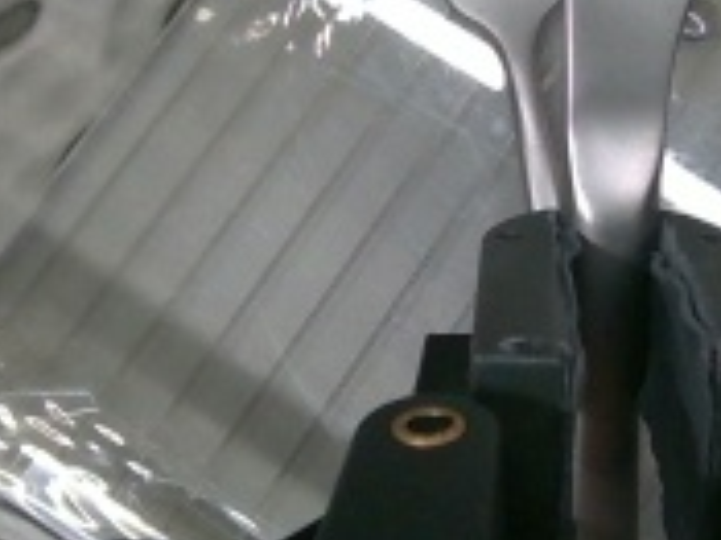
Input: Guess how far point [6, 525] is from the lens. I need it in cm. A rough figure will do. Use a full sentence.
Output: The estimated depth of point [6, 525] from the camera is 15 cm.
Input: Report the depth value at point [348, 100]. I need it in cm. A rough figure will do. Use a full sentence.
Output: The estimated depth of point [348, 100] from the camera is 15 cm.
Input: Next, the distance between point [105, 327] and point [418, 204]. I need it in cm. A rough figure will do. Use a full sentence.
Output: As the crow flies, point [105, 327] to point [418, 204] is 5 cm.
